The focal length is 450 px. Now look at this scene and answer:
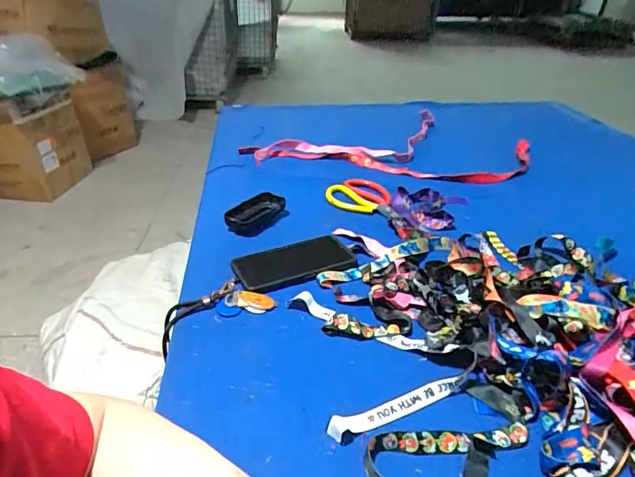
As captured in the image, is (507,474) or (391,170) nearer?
(507,474)

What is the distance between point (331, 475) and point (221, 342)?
0.190 m

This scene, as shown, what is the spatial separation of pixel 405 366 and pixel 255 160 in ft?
1.983

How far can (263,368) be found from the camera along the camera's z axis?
0.468 m

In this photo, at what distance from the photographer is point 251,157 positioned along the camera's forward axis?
965 millimetres

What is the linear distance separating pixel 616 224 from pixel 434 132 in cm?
58.6

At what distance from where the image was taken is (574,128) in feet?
4.091

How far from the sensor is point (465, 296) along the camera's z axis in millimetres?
537

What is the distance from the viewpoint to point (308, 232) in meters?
0.694

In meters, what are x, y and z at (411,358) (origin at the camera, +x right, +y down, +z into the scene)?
(0.101, 0.131, 0.493)

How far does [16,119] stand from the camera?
2.161m

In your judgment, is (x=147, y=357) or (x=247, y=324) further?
(x=147, y=357)

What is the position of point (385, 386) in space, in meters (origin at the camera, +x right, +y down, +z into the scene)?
(0.069, 0.150, 0.457)

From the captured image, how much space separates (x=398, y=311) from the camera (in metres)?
0.548

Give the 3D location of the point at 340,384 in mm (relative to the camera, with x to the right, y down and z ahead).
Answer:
(23, 149, 458)

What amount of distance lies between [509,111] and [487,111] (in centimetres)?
5.6

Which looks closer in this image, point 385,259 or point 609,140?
point 385,259

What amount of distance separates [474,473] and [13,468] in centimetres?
34.5

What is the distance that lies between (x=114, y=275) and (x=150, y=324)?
1.207 ft

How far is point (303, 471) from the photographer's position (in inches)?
14.92

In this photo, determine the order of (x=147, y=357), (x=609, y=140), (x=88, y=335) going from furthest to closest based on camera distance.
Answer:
(x=609, y=140) → (x=88, y=335) → (x=147, y=357)

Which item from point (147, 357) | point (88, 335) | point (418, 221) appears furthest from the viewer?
point (88, 335)

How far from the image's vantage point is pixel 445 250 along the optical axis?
681 mm
